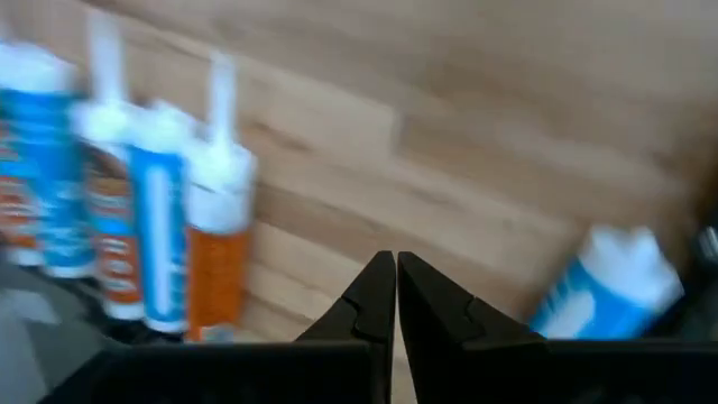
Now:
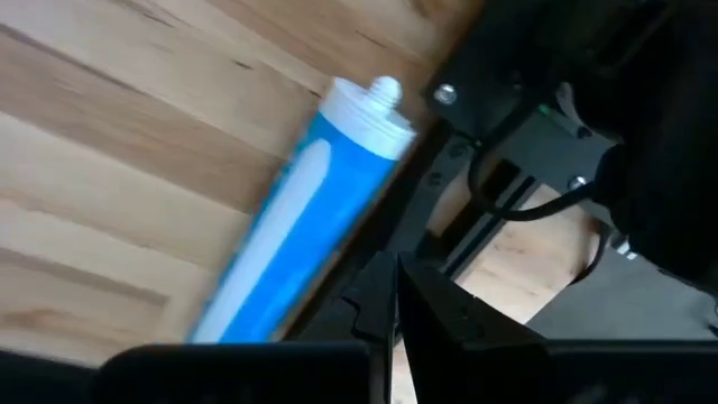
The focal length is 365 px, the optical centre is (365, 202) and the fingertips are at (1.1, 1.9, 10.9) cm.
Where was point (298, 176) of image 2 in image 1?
[565, 319]
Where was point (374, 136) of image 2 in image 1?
[633, 286]
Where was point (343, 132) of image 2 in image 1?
[607, 286]
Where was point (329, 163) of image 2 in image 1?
[594, 309]
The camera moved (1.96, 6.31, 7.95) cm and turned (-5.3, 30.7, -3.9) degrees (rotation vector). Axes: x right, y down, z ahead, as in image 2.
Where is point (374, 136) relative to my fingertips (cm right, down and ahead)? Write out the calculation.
Match in image 1: (633, 286)
Lens distortion: small
Corrected for the turn = (633, 286) rotated by (5.3, -30.7, 3.9) degrees = (395, 247)
Disparity in y = 247 - 136 = 111 px
Pixels from centre = 247 - 202 = 45 px
Depth = (focal length * move down - pixels from centre * move ahead) / disparity = (365 * 6.31 - 45 * 7.95) / 111 = (2303.15 - 357.75) / 111 = 1945.4 / 111 = 17.5 cm
Right of the camera = (x - centre x) * depth / focal length = (374 - 365) * 17.5 / 365 = 0.4 cm
Down from the camera = (y - centre y) * depth / focal length = (136 - 202) * 17.5 / 365 = -3.2 cm
From the fingertips = (right, down, depth) - fingertips = (0.4, -3.2, 17.5) - (1.1, 1.9, 10.9) = (-0.7, -5.1, 6.6) cm
Between the fingers? no
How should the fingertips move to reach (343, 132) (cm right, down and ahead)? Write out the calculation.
Match in image 1: (607, 286)
Lens distortion: small
Corrected for the turn = (607, 286) rotated by (5.3, -30.7, 3.9) degrees = (378, 247)
Disparity in y = 247 - 132 = 115 px
Pixels from centre = 247 - 202 = 45 px
Depth = (focal length * move down - pixels from centre * move ahead) / disparity = (365 * 6.31 - 45 * 7.95) / 115 = (2303.15 - 357.75) / 115 = 1945.4 / 115 = 16.9 cm
Right of the camera = (x - centre x) * depth / focal length = (343 - 365) * 16.9 / 365 = -1.0 cm
Down from the camera = (y - centre y) * depth / focal length = (132 - 202) * 16.9 / 365 = -3.2 cm
From the fingertips = (right, down, depth) - fingertips = (-1.0, -3.2, 16.9) - (1.1, 1.9, 10.9) = (-2.1, -5.1, 6.0) cm
Between the fingers? no
